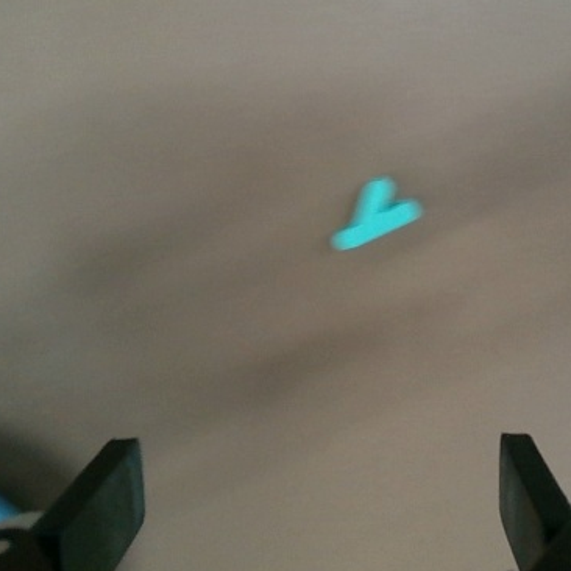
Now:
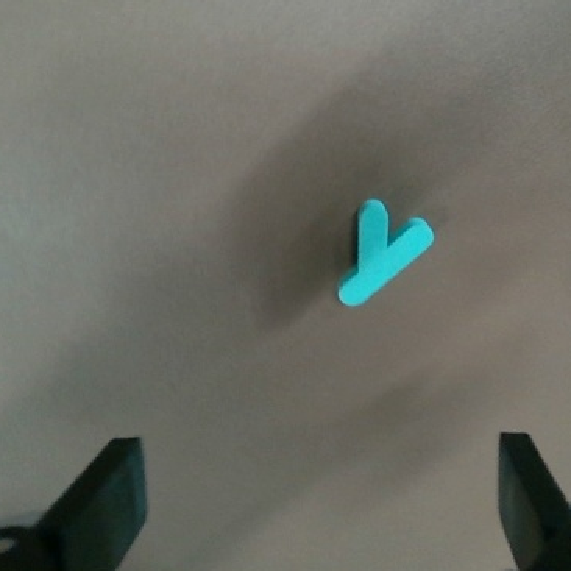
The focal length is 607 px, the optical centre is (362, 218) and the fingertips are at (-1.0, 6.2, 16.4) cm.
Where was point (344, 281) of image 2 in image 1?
[337, 231]
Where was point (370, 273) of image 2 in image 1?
[360, 229]
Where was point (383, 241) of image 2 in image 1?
[382, 206]
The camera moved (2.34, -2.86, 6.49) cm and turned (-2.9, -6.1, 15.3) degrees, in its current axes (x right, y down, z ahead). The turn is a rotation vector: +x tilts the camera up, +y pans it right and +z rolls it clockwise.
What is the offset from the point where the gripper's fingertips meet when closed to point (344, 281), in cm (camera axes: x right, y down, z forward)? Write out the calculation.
Same point in image 1: (337, 231)
Lens distortion: small
Without the rotation = (337, 231) rotated by (2.9, 6.1, -15.3) degrees = (401, 198)
Parallax in y = 198 - 281 = -83 px
Pixels from centre = 198 - 218 = -20 px
Depth = (focal length × move down - pixels from centre × move ahead) / parallax = (607 × (-2.86) - (-20) × 6.49) / (-83) = (-1736.02 - (-129.8)) / (-83) = -1606.22 / (-83) = 19.4 cm
Right of the camera = (x - centre x) × depth / focal length = (344 - 362) × 19.4 / 607 = -0.6 cm
Down from the camera = (y - centre y) × depth / focal length = (281 - 218) × 19.4 / 607 = 2.0 cm
Offset = (right, down, depth) - fingertips = (-0.6, 2.0, 19.4) - (-1.0, 6.2, 16.4) = (0.4, -4.2, 3.0) cm
If I closed now, would that point be between the fingertips? no
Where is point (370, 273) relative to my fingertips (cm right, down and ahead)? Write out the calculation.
Same point in image 1: (360, 229)
Lens distortion: small
Without the rotation = (360, 229) rotated by (2.9, 6.1, -15.3) degrees = (423, 190)
Parallax in y = 190 - 273 = -83 px
Pixels from centre = 190 - 218 = -28 px
Depth = (focal length × move down - pixels from centre × move ahead) / parallax = (607 × (-2.86) - (-28) × 6.49) / (-83) = (-1736.02 - (-181.72)) / (-83) = -1554.3 / (-83) = 18.7 cm
Right of the camera = (x - centre x) × depth / focal length = (370 - 362) × 18.7 / 607 = 0.2 cm
Down from the camera = (y - centre y) × depth / focal length = (273 - 218) × 18.7 / 607 = 1.7 cm
Offset = (right, down, depth) - fingertips = (0.2, 1.7, 18.7) - (-1.0, 6.2, 16.4) = (1.2, -4.5, 2.3) cm
If I closed now, would that point be between the fingertips? no
